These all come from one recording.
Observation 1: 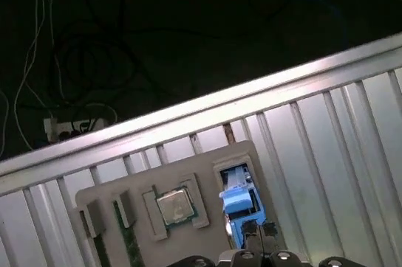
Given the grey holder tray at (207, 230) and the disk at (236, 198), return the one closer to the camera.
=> disk
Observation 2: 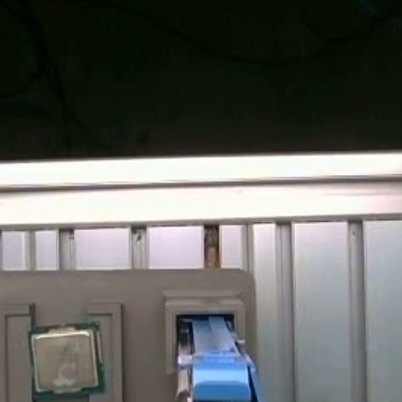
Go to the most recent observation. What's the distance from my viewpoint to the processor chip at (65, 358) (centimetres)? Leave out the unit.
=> 30.8
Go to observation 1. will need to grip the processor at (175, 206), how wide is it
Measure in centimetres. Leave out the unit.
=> 3.4
